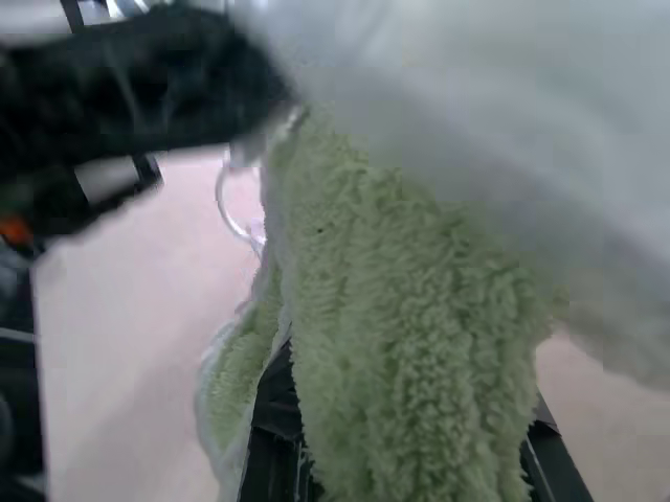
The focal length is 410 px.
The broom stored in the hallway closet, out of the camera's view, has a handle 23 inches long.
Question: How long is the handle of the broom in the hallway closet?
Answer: The broom's handle is 23 inches long.

Question: I'd like the distance from the camera to the fuzzy towel at 408,346.
Answer: Approximately 5.4 cm.

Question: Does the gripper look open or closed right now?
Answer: Hard to tell, mostly covered

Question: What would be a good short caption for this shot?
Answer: Fluffy green cloth draped over a gripper

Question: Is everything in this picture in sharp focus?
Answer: No, the pale material at the upper right and the dark shape at the upper left are quite blurry.

Question: How far does the fuzzy towel at 408,346 sit from the surface at 635,173?
Answer: Approximately 5.2 cm.

Question: Distance from camera to the surface at 612,173: does it exceed 11 cm?
Answer: Nope.

